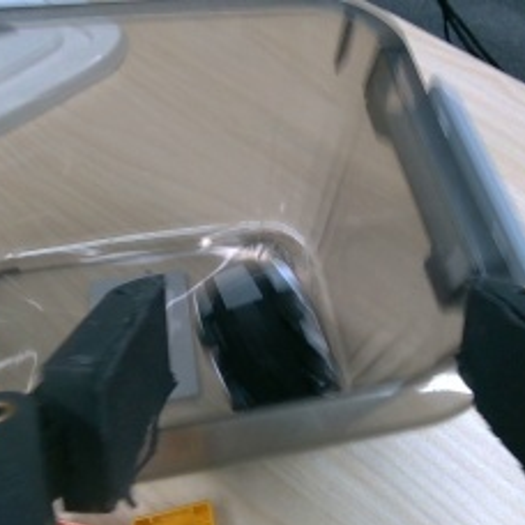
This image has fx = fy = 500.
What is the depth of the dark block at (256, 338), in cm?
25.7
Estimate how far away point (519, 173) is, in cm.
32.9
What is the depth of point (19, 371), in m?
0.244
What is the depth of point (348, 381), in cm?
24.7
